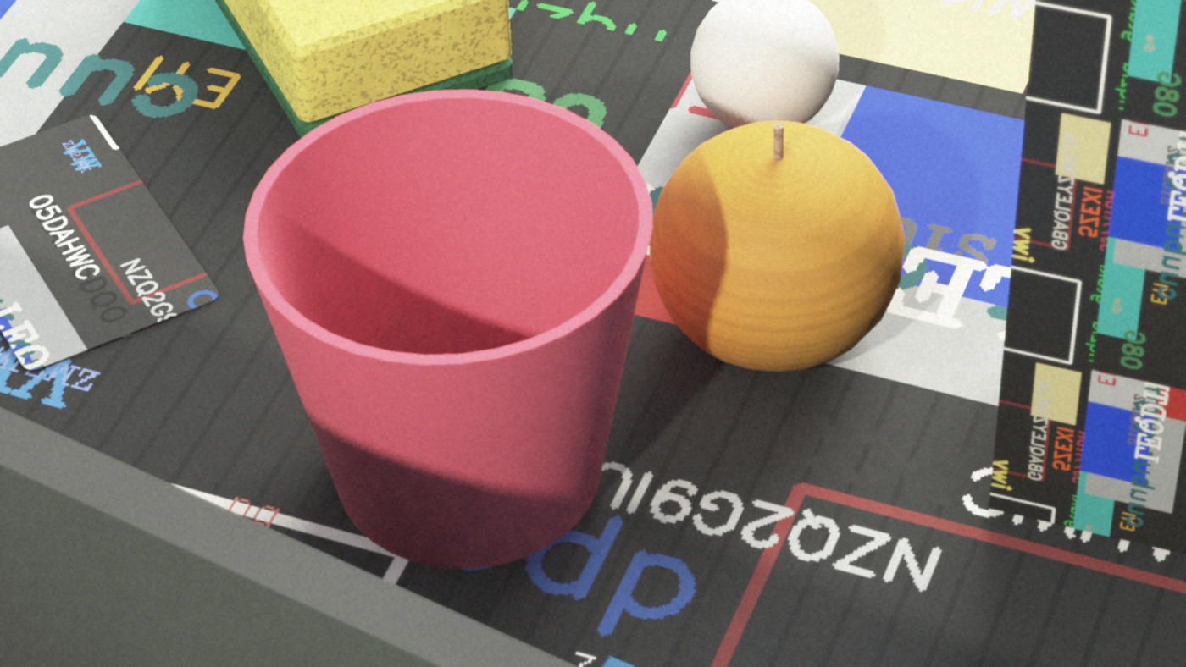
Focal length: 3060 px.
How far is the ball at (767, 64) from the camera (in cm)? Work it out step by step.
True span ≈ 3.9 cm
Opposite edges: (690, 64), (838, 64)
Span in the image = 838 - 690 = 148 px
Distance = focal length × true span / span in the image = 3060 × 3.9 / 148 = 80.6 cm
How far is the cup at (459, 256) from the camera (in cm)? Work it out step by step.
True span ≈ 11.0 cm
Opposite edges: (397, 96), (567, 530)
Span in the image = √((567 - 397)² + (530 - 96)²) = 466 px
Distance = focal length × true span / span in the image = 3060 × 11.0 / 466 = 72.2 cm
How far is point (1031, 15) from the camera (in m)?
0.86
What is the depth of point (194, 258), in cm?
79.8
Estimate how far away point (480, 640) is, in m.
0.55
